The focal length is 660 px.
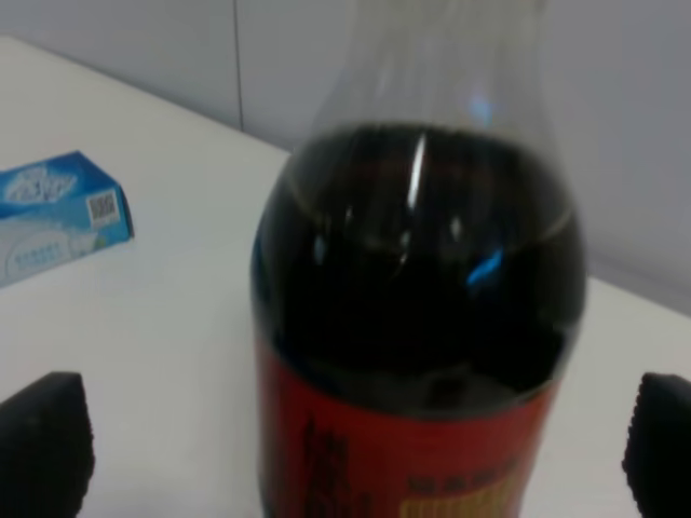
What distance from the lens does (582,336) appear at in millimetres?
384

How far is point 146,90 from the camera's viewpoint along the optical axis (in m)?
0.626

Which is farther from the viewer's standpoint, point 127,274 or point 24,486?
point 127,274

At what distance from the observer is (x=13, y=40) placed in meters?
0.710

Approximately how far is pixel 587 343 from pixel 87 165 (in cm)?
32.0

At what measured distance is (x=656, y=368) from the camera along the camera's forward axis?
1.194 feet

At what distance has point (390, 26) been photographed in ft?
1.494

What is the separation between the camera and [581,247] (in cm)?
44.5

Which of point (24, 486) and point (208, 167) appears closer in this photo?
point (24, 486)

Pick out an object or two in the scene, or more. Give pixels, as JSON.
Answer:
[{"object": "bottle", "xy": [416, 357]}]

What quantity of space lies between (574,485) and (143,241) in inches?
11.49

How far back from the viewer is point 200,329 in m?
0.364

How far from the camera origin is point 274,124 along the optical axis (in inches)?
21.78

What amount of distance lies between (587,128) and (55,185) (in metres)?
0.323

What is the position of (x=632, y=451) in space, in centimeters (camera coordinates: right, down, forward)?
(5.2, 3.5, 12.1)

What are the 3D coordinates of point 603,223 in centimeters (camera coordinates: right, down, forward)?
(16.6, -2.3, 43.2)

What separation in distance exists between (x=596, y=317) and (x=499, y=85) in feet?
0.529

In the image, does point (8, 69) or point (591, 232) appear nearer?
point (591, 232)
